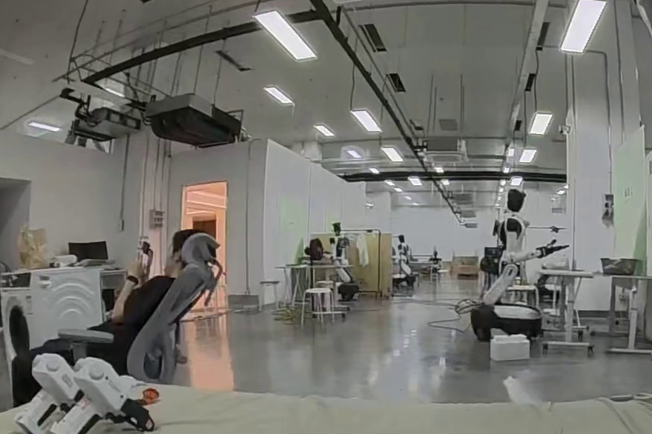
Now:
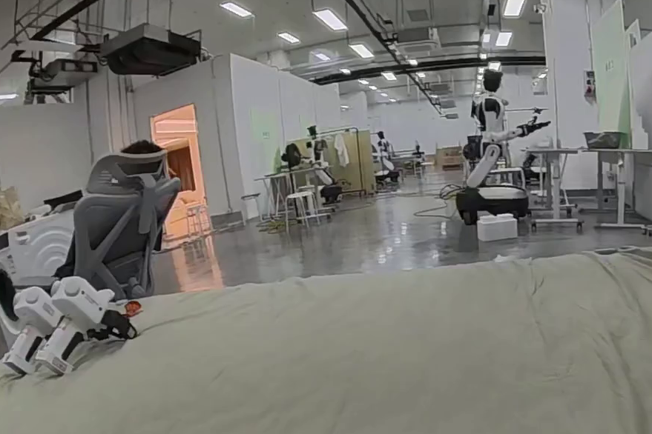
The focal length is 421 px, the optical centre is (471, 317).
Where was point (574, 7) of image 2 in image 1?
[597, 129]
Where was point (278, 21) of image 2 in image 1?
[316, 113]
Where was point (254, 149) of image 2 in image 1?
[278, 236]
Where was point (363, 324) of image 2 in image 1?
out of view
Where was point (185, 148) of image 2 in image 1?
[211, 221]
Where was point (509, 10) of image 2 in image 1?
[535, 128]
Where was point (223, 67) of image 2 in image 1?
[259, 150]
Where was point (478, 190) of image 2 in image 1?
[494, 308]
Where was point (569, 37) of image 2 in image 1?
[590, 158]
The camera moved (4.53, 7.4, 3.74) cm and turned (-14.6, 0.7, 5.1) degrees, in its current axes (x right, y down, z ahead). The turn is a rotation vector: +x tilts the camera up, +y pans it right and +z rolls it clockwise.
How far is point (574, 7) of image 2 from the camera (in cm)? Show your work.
Match in image 1: (597, 129)
Lens distortion: too large to triangulate
Depth ≈ 475.2 cm
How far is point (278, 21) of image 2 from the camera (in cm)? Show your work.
Match in image 1: (316, 113)
Lens distortion: too large to triangulate
Depth ≈ 570.6 cm
